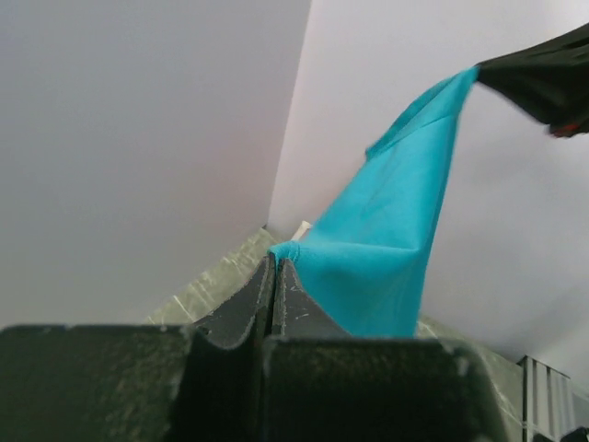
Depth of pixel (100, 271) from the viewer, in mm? Depth: 547 mm.
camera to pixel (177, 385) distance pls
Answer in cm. About 3.4 cm.
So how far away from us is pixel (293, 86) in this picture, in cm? 80.1 cm or so.
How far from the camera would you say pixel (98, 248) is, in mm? Roughly 520 mm from the viewpoint.
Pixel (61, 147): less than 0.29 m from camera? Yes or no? No
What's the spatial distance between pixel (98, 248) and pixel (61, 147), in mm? Just about 169 mm.
